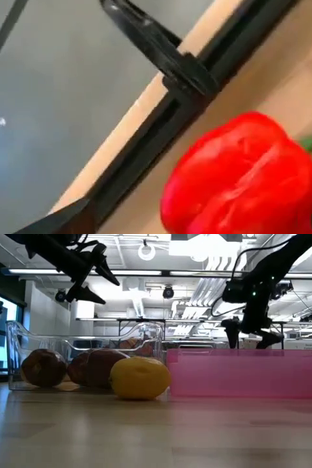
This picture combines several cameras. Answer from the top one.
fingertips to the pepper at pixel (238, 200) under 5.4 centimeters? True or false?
true
